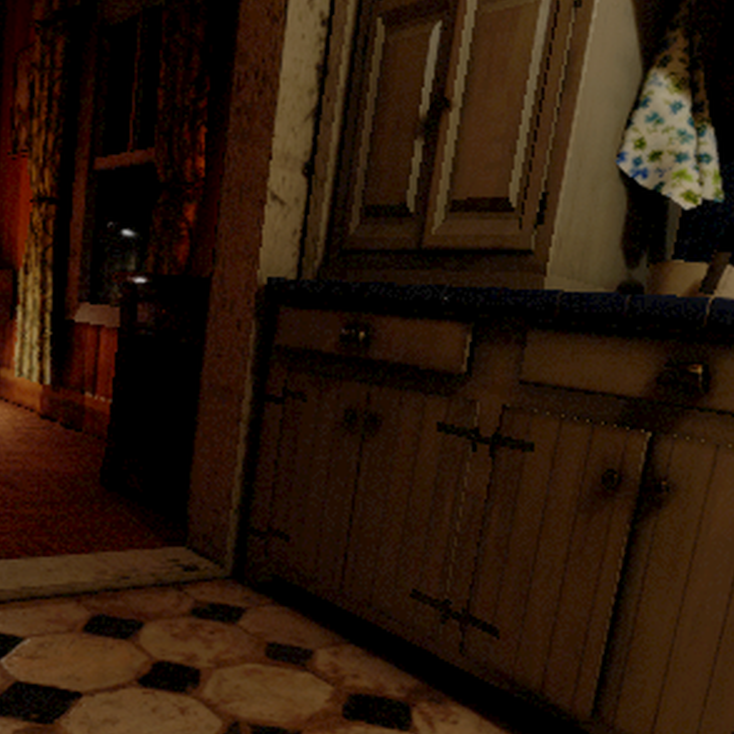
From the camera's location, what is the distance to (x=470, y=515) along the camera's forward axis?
1566mm

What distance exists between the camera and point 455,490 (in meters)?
1.59

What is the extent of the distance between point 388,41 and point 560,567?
52.7 inches

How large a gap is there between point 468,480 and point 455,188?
664mm

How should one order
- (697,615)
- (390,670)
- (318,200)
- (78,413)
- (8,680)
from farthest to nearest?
(78,413), (318,200), (390,670), (8,680), (697,615)

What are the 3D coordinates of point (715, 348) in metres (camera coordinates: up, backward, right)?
(0.02, -1.26, 0.52)

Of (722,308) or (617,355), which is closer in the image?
(722,308)

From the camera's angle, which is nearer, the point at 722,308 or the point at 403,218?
the point at 722,308

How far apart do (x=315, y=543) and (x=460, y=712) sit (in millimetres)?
551

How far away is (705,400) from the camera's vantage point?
1.26m

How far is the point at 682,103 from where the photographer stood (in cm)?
178

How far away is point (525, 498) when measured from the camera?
147 centimetres

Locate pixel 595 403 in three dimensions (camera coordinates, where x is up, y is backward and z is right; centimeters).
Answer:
(-7, -140, 38)

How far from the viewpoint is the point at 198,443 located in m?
2.25

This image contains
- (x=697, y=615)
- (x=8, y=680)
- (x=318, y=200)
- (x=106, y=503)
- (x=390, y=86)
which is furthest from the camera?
(x=106, y=503)

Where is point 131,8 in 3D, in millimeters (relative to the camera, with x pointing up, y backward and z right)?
(1740, -4208, -1191)

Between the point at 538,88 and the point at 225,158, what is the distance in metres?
0.88

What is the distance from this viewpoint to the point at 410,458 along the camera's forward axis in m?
1.69

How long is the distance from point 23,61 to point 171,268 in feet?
8.83

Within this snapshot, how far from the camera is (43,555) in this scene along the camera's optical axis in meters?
2.08

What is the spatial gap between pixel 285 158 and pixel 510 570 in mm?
1208

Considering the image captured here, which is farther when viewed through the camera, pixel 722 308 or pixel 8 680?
pixel 8 680

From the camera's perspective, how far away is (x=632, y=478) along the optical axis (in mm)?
1306
